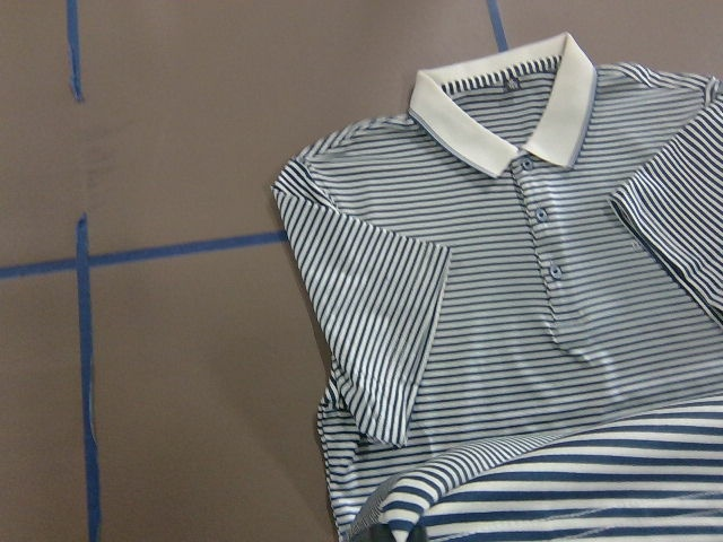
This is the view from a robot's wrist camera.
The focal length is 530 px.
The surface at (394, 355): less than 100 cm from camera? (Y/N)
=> Y
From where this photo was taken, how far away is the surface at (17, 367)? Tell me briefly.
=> Somewhere near 40.7 cm.
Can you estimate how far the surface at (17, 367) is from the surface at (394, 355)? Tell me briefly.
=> Roughly 29.5 cm in a straight line.
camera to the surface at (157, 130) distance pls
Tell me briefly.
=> I'd estimate 46.1 cm.
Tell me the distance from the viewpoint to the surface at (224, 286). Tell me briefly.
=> Close to 43.3 cm.
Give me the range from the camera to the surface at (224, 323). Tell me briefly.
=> Depth: 42.6 cm.
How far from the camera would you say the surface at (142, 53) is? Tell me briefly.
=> Roughly 47.5 cm from the viewpoint.
